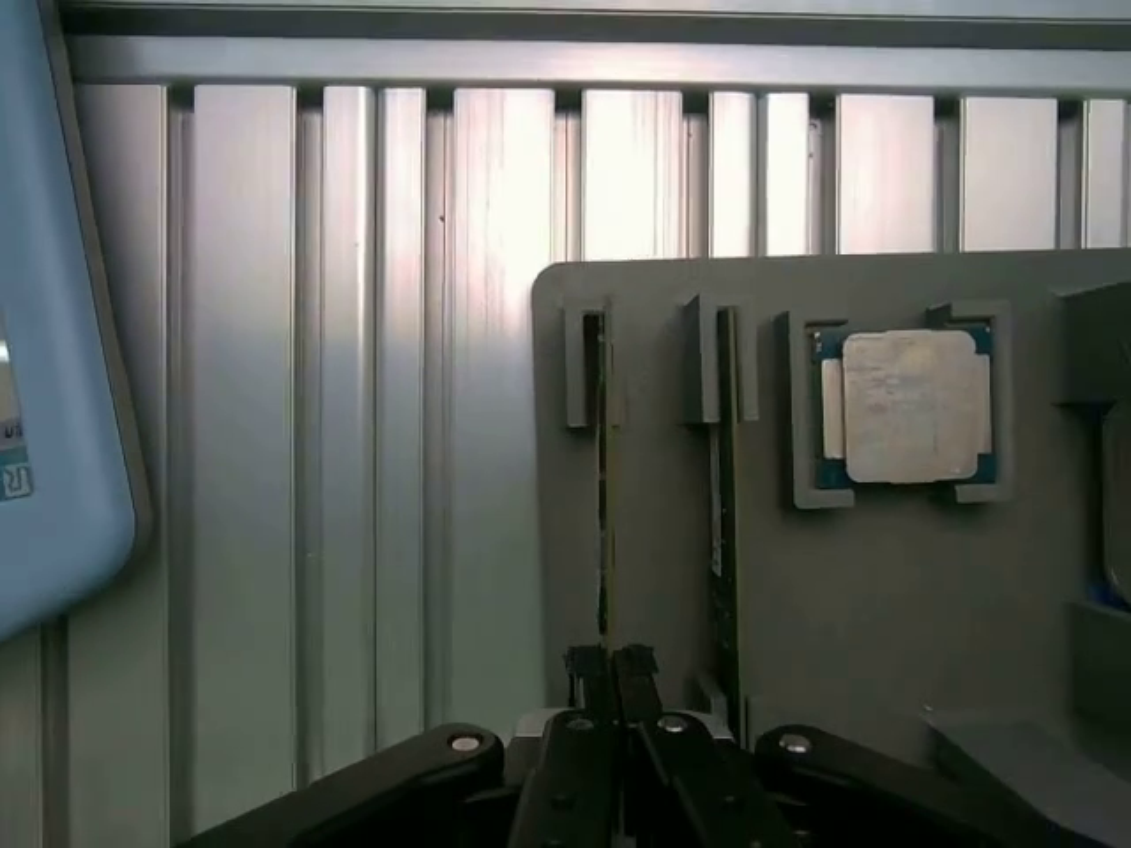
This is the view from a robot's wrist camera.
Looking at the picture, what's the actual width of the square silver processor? 0.042 m
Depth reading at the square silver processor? 0.196 m
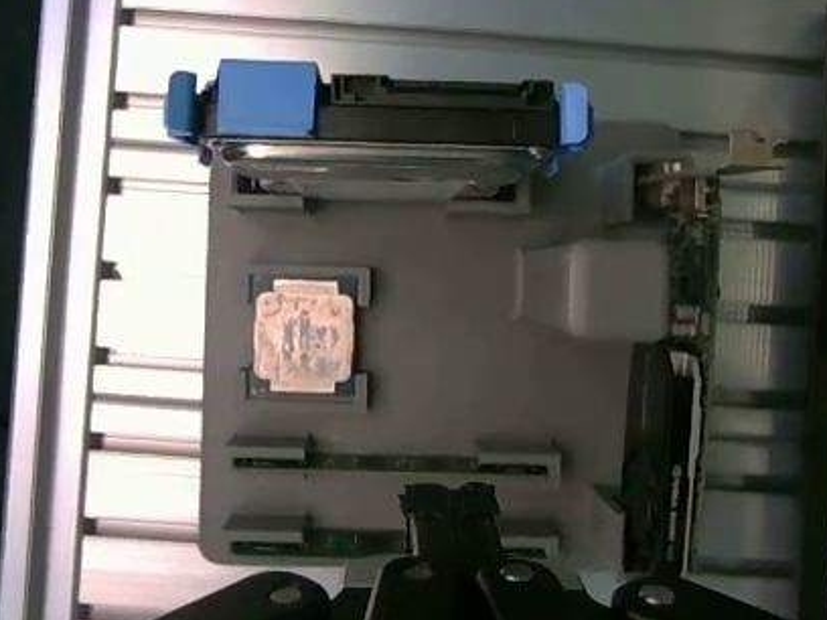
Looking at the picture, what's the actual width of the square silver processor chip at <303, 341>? 0.043 m
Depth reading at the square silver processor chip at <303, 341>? 0.349 m
